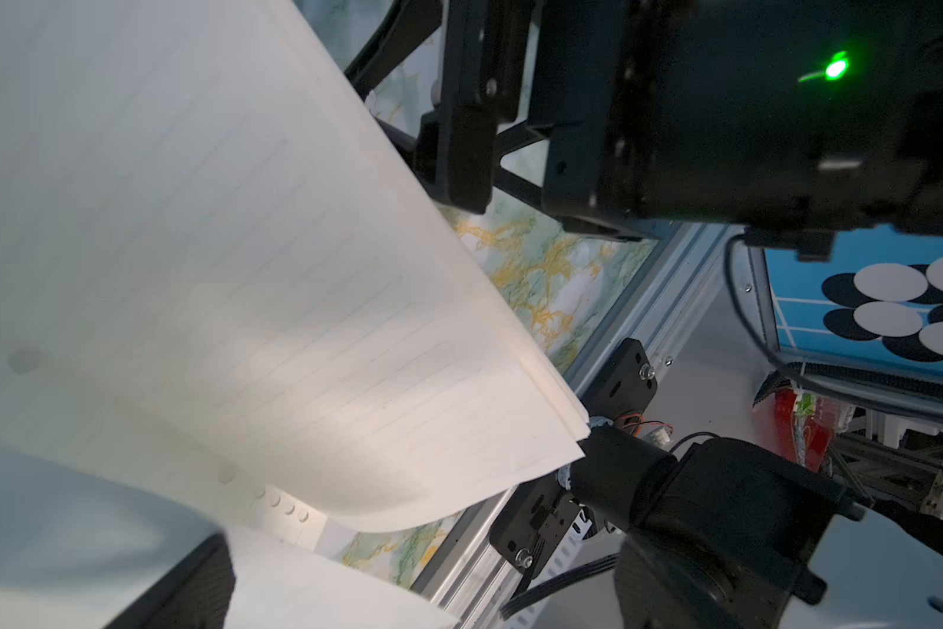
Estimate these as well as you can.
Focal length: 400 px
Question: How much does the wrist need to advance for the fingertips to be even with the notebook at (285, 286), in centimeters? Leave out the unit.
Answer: 3.4

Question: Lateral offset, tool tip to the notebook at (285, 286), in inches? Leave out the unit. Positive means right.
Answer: -1.3

